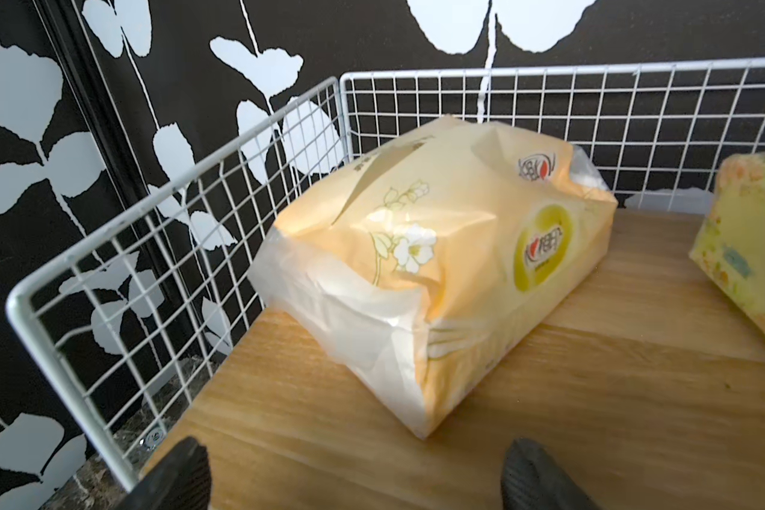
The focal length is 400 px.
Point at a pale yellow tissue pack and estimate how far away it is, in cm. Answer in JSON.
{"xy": [430, 250], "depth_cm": 11.7}
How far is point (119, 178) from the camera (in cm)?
59.7
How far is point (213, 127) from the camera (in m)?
0.476
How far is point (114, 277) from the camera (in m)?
0.631
